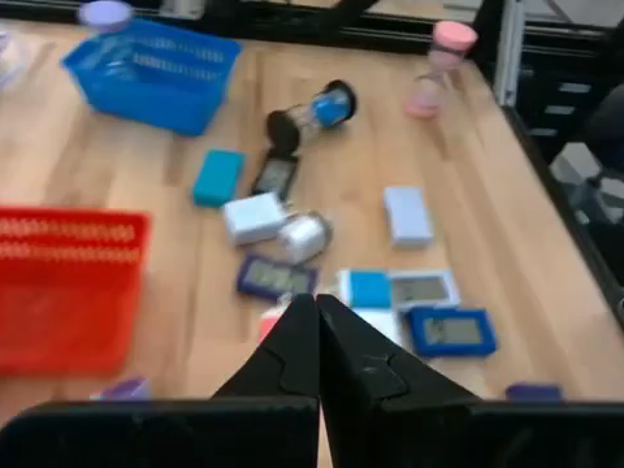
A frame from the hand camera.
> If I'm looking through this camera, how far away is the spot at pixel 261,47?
22.2 in
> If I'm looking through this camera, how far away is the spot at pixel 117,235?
12.1 in
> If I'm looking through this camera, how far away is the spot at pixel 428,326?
13.1 in
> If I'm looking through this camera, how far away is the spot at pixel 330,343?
3.2 in
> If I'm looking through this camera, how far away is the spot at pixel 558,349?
13.9 in
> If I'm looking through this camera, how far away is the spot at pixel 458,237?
16.3 in
